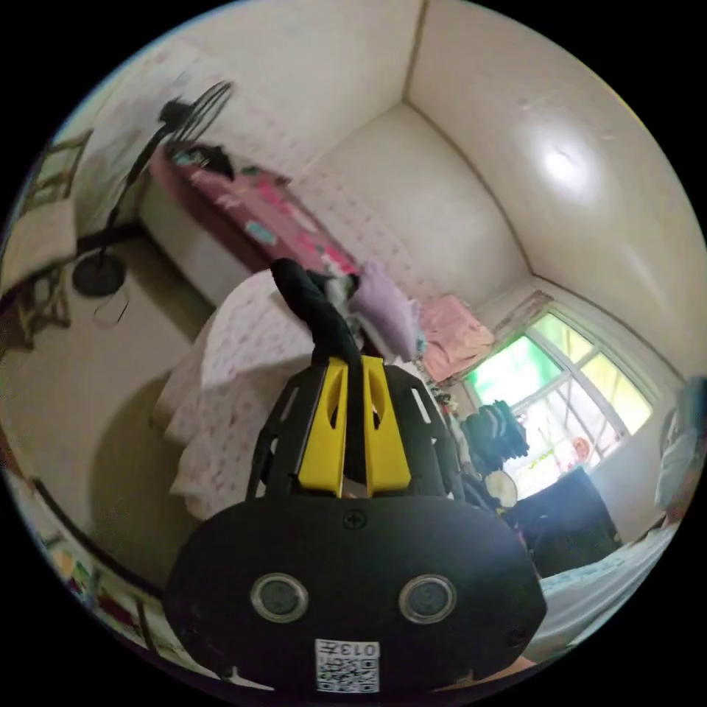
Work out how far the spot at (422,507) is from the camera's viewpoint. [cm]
4.7 cm.

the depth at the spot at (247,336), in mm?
406 mm.

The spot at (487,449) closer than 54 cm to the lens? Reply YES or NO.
NO.

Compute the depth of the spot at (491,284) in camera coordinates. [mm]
2752 mm.

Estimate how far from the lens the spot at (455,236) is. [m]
2.412 m.

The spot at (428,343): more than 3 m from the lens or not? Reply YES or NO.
NO.

